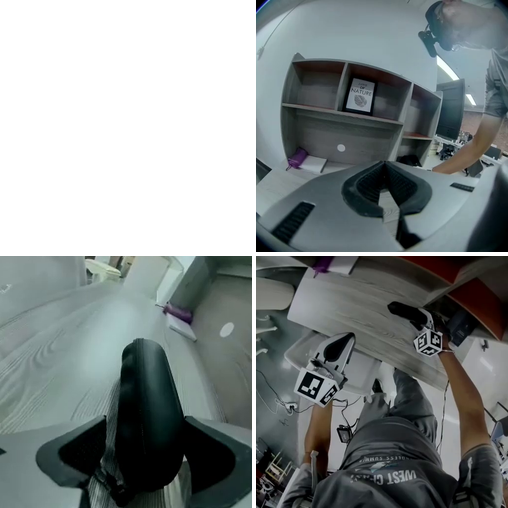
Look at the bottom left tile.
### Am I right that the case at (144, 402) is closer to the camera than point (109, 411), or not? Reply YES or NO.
YES

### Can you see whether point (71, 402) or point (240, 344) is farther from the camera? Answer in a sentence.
Between point (71, 402) and point (240, 344), the more distant from the lens is point (240, 344).

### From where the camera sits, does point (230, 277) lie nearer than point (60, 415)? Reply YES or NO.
NO

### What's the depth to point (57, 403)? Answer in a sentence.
Relative to the camera, point (57, 403) sits at a depth of 12.9 cm.

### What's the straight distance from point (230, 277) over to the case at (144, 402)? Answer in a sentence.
The segment joining point (230, 277) and the case at (144, 402) has a length of 53.3 cm.

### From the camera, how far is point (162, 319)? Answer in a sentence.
The camera sees point (162, 319) at a depth of 42.3 cm.

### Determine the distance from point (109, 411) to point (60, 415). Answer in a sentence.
The vector from point (109, 411) to point (60, 415) has a length of 5.2 cm.

